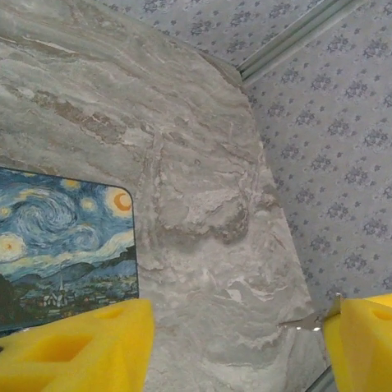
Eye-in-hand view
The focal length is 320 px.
Along the approach vector, what's the offset from the TCP to the box located at (53, 244), in mm? 161 mm
The box located at (53, 244), relative to the gripper: left side or right side? left
